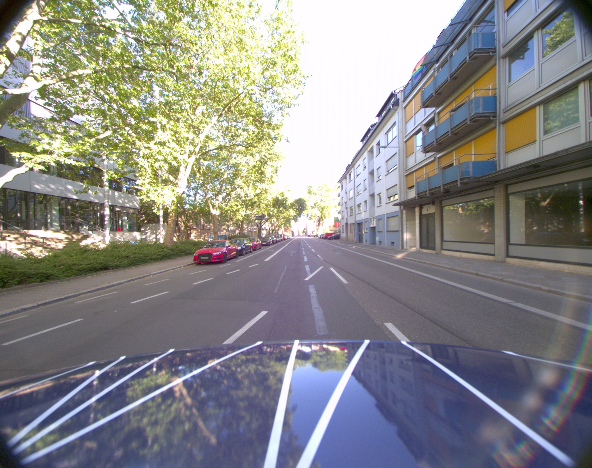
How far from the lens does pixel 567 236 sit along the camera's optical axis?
1270 cm

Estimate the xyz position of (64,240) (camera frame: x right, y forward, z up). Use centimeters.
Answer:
(-1592, 1421, -31)

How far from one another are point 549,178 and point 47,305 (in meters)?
16.0

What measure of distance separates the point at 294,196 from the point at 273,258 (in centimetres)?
3918

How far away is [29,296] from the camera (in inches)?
249

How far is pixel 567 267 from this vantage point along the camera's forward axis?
679cm

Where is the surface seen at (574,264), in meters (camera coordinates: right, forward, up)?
(8.92, 6.69, -0.89)

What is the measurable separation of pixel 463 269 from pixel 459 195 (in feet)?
15.0

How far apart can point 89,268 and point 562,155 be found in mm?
16987

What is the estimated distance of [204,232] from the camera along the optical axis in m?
52.3

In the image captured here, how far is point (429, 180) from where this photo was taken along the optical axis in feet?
37.9

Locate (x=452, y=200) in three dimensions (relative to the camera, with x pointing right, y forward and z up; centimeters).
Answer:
(885, 1186, 205)

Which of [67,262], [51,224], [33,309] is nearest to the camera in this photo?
[33,309]

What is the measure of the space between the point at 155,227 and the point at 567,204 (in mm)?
48108

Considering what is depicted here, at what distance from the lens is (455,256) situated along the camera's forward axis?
11712 millimetres

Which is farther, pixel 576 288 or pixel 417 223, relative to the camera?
pixel 417 223

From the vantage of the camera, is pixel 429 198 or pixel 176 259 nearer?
pixel 429 198

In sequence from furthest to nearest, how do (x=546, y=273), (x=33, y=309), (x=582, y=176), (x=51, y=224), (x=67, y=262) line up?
1. (x=51, y=224)
2. (x=67, y=262)
3. (x=546, y=273)
4. (x=582, y=176)
5. (x=33, y=309)

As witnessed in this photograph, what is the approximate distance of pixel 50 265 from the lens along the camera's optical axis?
27.0ft

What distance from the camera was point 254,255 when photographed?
58.5ft

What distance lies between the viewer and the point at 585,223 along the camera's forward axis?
14.7m

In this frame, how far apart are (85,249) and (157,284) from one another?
18.2 ft
